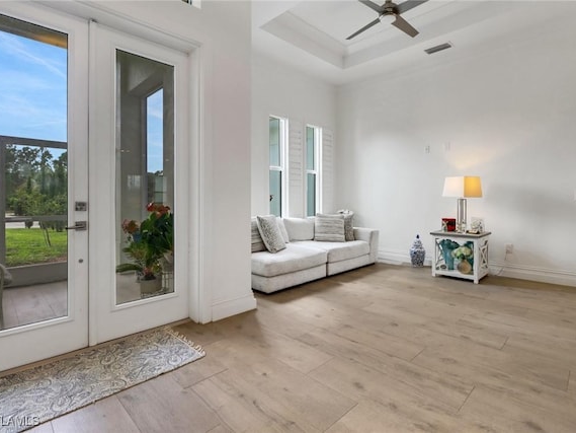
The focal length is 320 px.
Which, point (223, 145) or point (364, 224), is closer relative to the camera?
point (223, 145)

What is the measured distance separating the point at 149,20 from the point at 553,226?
4.84 meters

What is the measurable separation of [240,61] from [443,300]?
309cm

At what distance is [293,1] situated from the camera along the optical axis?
3318 mm

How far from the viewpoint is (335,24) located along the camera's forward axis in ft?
14.2

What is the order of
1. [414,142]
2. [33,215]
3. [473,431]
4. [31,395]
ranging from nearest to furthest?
[473,431], [31,395], [33,215], [414,142]

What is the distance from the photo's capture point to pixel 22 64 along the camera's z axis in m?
2.05

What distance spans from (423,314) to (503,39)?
3.77 m

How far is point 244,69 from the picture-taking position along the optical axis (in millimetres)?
2941

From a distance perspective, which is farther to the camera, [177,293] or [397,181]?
[397,181]

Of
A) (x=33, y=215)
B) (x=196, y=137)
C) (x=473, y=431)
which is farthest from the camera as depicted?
(x=196, y=137)

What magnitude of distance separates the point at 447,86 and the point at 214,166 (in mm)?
3869

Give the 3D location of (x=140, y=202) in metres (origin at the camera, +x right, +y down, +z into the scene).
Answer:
(-1.16, -0.11, 2.57)

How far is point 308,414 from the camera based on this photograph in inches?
62.8

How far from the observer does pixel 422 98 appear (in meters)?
4.98

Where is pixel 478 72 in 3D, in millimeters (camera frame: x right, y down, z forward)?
(2644, -1996, 4443)

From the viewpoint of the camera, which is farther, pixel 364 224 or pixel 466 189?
pixel 364 224

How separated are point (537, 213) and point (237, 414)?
433 centimetres

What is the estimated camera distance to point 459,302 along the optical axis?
129 inches

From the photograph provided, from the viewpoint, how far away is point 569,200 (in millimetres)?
3851

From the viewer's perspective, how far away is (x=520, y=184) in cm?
415

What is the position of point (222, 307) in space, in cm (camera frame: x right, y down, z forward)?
(-58, 80, 284)

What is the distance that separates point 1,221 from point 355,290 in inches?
125
